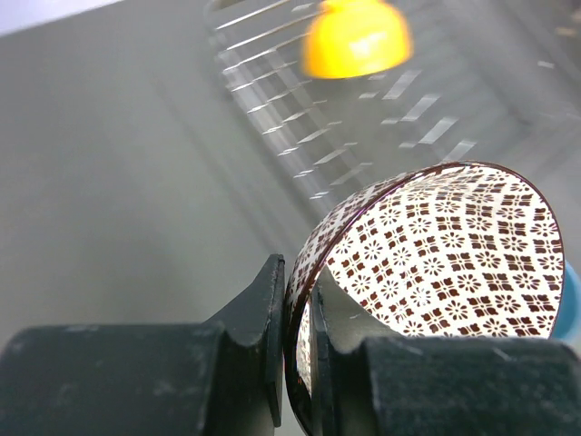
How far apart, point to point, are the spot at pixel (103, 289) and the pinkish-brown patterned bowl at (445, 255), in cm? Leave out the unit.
31.2
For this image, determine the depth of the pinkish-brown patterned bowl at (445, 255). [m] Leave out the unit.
0.162
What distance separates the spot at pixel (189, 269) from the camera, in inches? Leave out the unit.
14.1
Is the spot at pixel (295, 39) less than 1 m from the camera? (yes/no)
yes
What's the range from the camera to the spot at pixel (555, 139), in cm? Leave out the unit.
52.4
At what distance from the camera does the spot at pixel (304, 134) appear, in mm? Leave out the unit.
429
